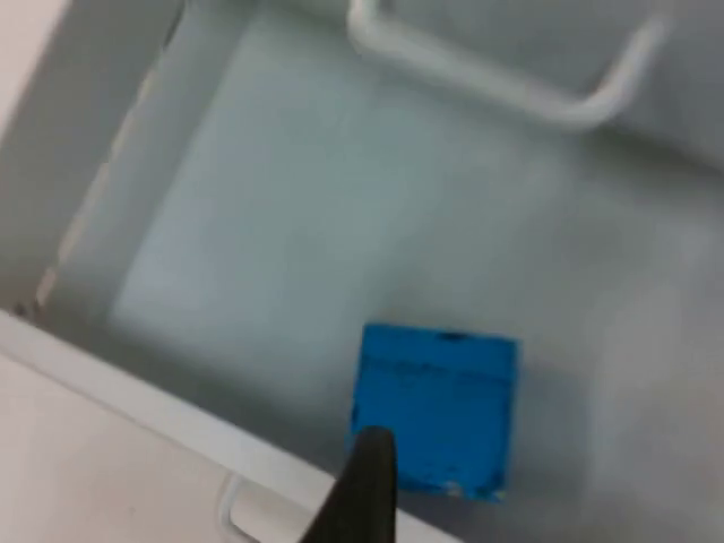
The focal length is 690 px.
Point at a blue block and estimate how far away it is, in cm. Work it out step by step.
Pixel: (438, 387)
Edge pixels: (424, 491), (441, 331)
Size in pixels = √((441 - 424)² + (491 - 331)²) = 161 px
Real size ≈ 5.2 cm
Distance = focal length · real size / size in pixels = 690 · 5.2 / 161 = 22.3 cm
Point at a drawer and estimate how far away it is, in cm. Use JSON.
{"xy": [290, 192], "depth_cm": 29.7}
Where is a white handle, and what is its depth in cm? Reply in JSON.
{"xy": [403, 45], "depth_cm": 17.6}
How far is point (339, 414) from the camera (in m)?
0.278
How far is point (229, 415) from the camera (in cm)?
28.1
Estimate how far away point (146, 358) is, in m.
0.290
